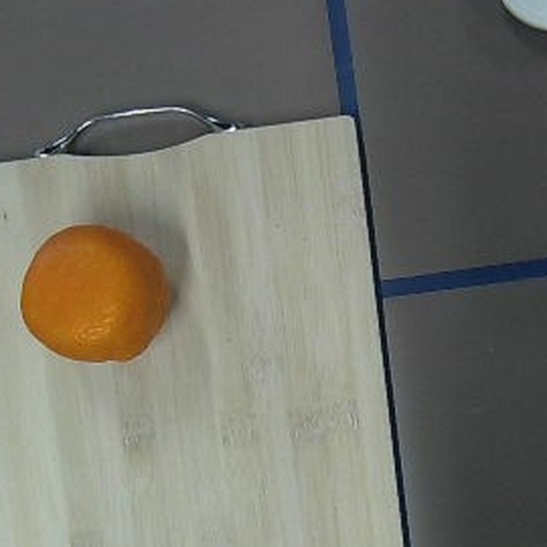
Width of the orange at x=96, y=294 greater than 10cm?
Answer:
No.
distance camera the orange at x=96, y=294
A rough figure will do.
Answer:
46cm.
